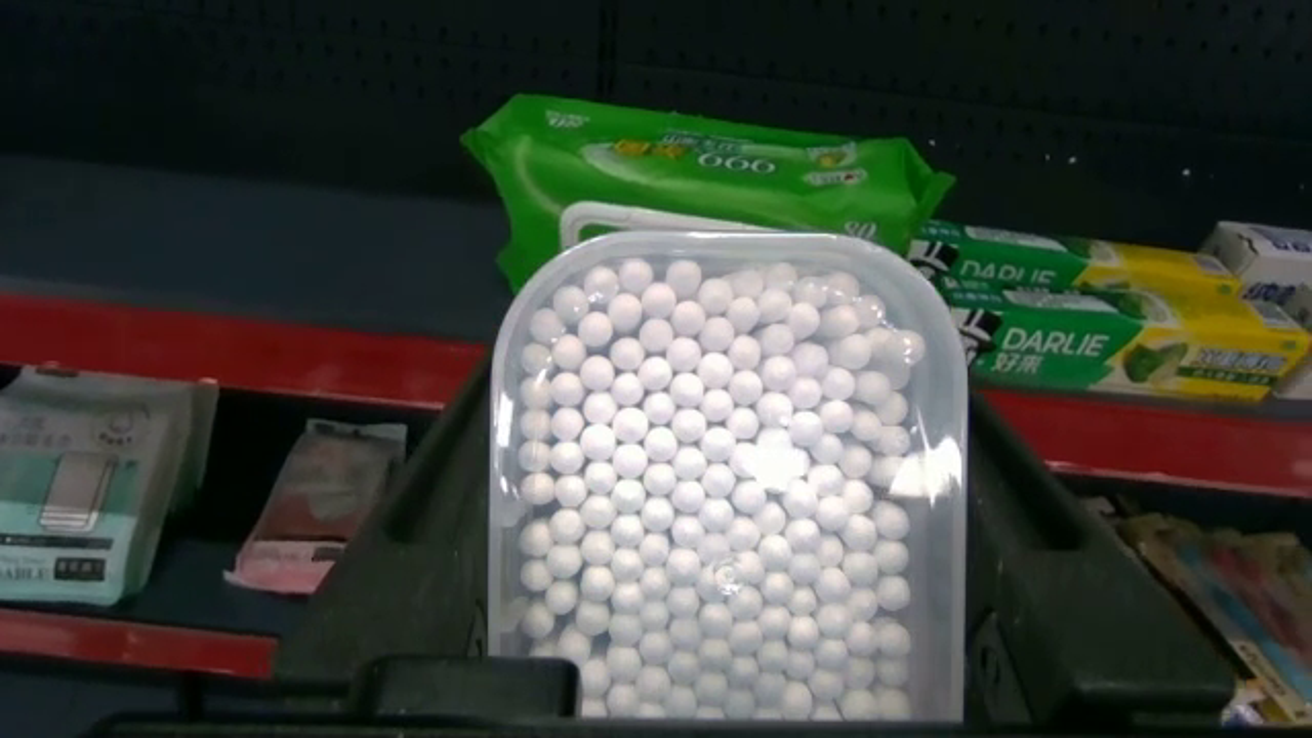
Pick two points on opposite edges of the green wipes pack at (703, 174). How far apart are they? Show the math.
Real size ≈ 19.6 cm
Endpoints: (500, 194), (916, 154)
Size in pixels = √((916 - 500)² + (194 - 154)²) = 418 px
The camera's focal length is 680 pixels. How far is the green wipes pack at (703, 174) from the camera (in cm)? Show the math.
Depth = focal length · real size / size in pixels = 680 · 19.6 / 418 = 31.9 cm
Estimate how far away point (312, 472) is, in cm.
74.7
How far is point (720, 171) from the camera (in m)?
0.301
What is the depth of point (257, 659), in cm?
64.9
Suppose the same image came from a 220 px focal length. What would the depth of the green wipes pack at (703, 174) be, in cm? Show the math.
Depth = focal length · real size / size in pixels = 220 · 19.6 / 418 = 10.3 cm
